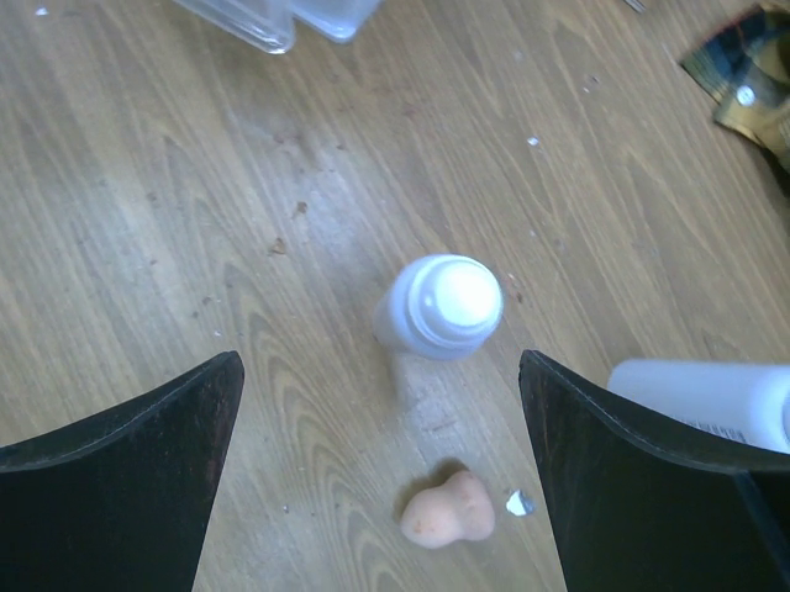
Operator: For an observer way out past the peach egg-shaped sponge and the white bottle at (442, 305), facing the camera, which would be the background object, the white bottle at (442, 305) or the peach egg-shaped sponge?
Robot: the white bottle
Operator: If a portrait-mode effect kept the foreground crisp and blurred the background, which of the peach egg-shaped sponge or the white bottle at (442, 305) would end up sharper?
Robot: the white bottle
Operator: If a banner gradually covered the image from the bottom up, which of the peach egg-shaped sponge or the white bottle at (442, 305) would be hidden first?
Robot: the peach egg-shaped sponge
